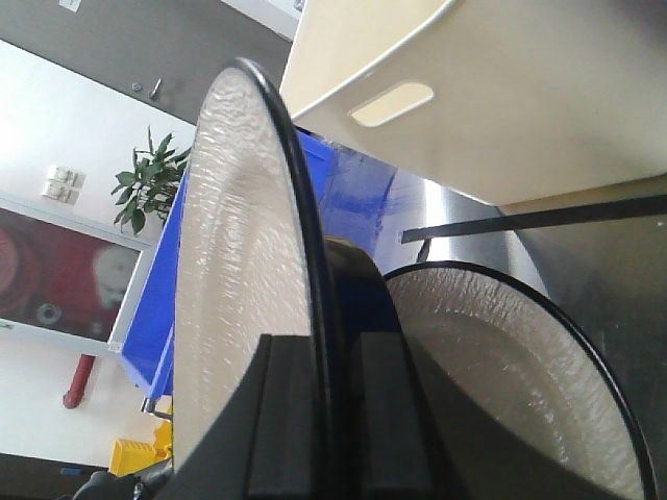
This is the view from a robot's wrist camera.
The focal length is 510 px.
depth from camera for pixel (240, 257)
Tell me briefly.
=> Pixel (240, 257) has a depth from the camera of 23.5 cm.
depth from camera for pixel (443, 435)
Tell me briefly.
=> Pixel (443, 435) has a depth from the camera of 7.6 cm.
depth from camera for pixel (243, 371)
Tell me briefly.
=> Pixel (243, 371) has a depth from the camera of 22.1 cm.
